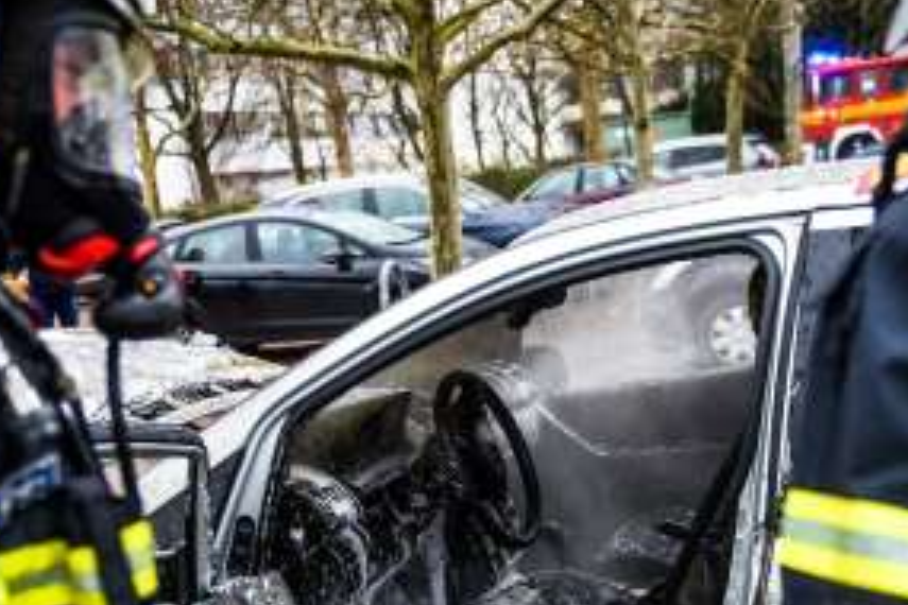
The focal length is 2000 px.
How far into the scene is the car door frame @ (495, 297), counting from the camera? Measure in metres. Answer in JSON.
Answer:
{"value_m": 3.63}
